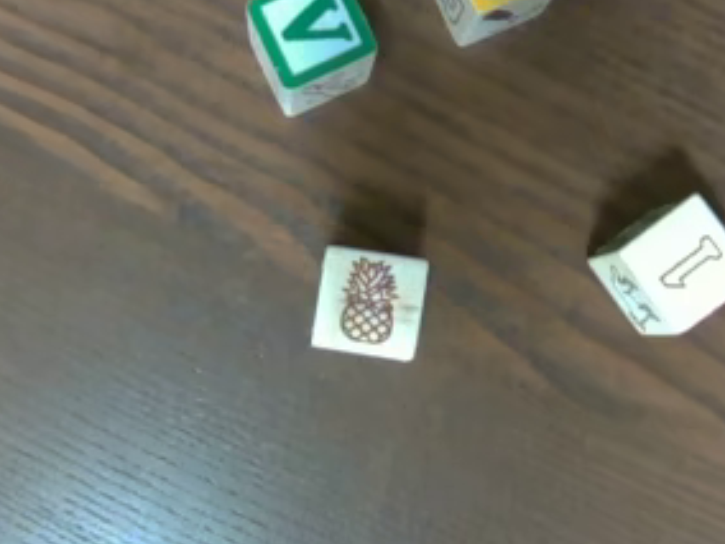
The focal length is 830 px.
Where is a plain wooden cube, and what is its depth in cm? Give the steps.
Location: (675, 266)
Opposite edges: (638, 221), (708, 316)
Span in pixels = √((708 - 638)² + (316 - 221)²) = 118 px
Real span ≈ 3.3 cm
Distance from the camera = focal length × real span / span in pixels = 830 × 3.3 / 118 = 23.2 cm
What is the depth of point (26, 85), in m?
0.275
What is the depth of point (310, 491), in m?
0.269
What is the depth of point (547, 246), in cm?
26.8
